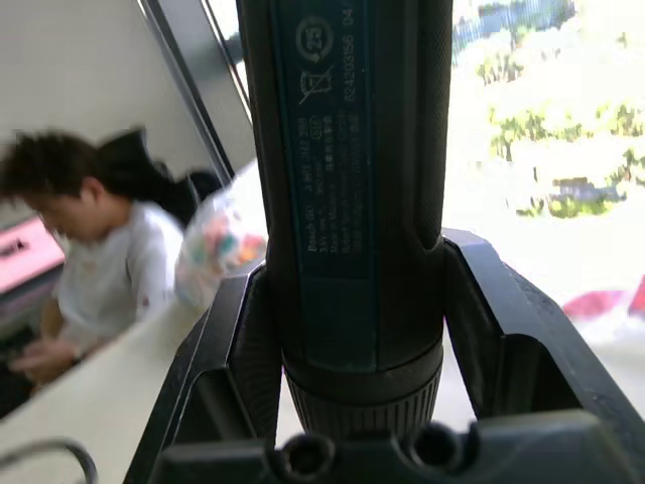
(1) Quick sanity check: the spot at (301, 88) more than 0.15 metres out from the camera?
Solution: nope
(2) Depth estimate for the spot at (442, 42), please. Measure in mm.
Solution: around 61 millimetres
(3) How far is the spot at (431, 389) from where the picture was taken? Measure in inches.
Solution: around 3.5 inches
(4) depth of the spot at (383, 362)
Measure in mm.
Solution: around 78 millimetres
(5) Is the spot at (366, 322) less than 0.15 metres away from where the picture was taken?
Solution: yep
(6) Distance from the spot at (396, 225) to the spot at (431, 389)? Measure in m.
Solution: around 0.043 metres
